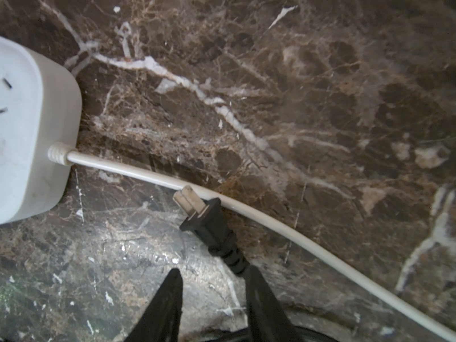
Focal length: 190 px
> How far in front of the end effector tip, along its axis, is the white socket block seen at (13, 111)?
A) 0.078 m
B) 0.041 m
B
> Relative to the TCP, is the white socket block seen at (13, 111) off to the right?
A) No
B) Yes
A
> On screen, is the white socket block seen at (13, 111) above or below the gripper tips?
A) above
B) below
A
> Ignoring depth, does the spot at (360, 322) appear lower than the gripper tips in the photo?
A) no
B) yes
B
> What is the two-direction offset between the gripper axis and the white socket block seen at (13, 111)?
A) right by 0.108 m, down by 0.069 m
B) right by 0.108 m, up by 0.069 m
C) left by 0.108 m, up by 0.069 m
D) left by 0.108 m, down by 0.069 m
C
